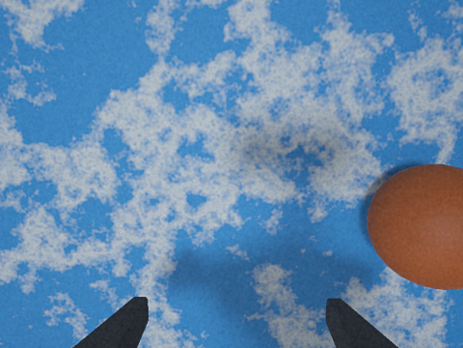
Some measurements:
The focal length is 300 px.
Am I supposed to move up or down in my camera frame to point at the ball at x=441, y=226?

In this camera frame, the fingers aim at the ball at x=441, y=226 once they move up.

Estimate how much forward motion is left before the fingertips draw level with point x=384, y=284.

To be level with point x=384, y=284, the gripper must still advance 7.6 cm.

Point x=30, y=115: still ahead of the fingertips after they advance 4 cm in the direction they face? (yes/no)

Yes.

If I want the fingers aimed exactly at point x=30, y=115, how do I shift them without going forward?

Pointing the fingers straight at point x=30, y=115 calls for a shift of 13.0 cm to the left and 8.1 cm up.

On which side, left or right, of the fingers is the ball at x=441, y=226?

With respect to the fingers, the ball at x=441, y=226 is located on the right.

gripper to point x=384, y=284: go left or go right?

Measured against the claw, point x=384, y=284 lies right.

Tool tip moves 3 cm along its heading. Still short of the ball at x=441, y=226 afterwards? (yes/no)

No.

